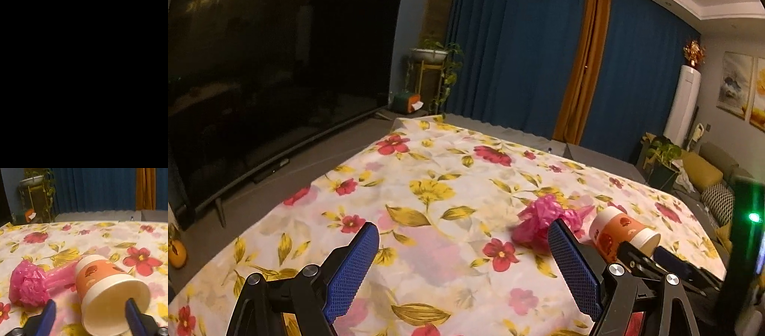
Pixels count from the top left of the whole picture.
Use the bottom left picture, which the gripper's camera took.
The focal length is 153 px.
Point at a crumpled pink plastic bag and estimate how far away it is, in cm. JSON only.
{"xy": [34, 284], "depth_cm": 17.2}
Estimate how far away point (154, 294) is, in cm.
19.1
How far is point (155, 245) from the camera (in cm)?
29.1
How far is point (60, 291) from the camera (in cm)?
21.3
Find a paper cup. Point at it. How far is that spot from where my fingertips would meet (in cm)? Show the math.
Where the fingertips would meet: at (90, 307), depth ≈ 12.9 cm
Paper cup: at (110, 296), depth ≈ 12.3 cm
Forward = object depth − fingertip depth = 12.3 − 12.9 = -0.6 cm
Right of the fingertips ≈ 1.6 cm
Down from the fingertips ≈ -1.1 cm
Total distance = √(forward² + right² + down²) = √((-0.6)² + 1.6² + (-1.1)²) = 2.0 cm
